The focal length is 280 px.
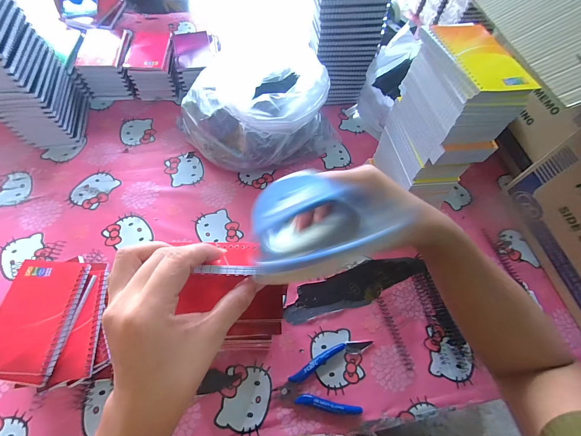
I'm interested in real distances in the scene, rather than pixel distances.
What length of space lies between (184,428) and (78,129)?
59.9 cm

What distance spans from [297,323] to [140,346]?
0.31 meters

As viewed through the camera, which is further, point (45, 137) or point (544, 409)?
point (45, 137)

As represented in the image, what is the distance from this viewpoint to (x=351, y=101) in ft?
2.18

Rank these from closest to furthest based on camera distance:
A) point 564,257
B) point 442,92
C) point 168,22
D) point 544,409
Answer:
point 544,409, point 442,92, point 564,257, point 168,22

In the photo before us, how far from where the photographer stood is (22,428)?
0.36m

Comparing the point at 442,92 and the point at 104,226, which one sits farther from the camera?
the point at 104,226

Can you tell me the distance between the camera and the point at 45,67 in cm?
51.5

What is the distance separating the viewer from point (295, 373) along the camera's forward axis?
1.338 feet

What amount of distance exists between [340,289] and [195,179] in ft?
1.17

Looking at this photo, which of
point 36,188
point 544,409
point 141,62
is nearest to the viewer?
point 544,409

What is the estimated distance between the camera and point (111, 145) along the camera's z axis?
59.0 centimetres

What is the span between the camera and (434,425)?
110.8 cm

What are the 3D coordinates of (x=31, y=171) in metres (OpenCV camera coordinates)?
(-0.514, -0.093, 0.550)

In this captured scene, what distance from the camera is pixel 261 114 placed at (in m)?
0.41

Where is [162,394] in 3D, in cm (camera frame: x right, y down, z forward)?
(-7.7, 10.6, 16.7)

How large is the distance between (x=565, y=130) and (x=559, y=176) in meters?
0.11

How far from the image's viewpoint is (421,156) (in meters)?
0.40

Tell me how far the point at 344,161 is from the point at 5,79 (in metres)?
0.61

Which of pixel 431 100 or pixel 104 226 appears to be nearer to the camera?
pixel 431 100

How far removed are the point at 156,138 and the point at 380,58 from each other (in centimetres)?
53.2

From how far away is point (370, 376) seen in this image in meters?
0.41

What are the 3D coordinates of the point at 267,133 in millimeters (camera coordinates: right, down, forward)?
(-39, -144, 474)
